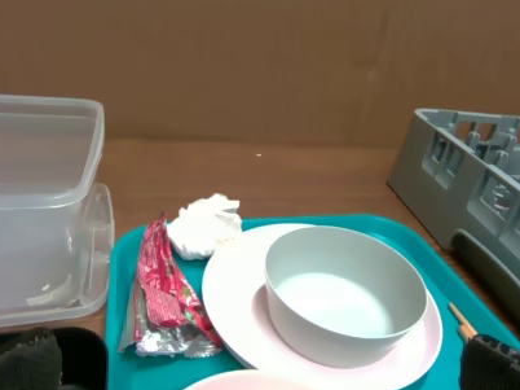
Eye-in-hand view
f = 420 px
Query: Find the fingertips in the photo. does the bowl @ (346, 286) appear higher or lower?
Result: The bowl @ (346, 286) is higher in the photo.
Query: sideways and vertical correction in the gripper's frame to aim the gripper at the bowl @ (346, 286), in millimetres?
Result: You'd move 72 mm right and 153 mm down.
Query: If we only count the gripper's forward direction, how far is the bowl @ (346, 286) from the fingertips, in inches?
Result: 8.8 in from the fingertips.
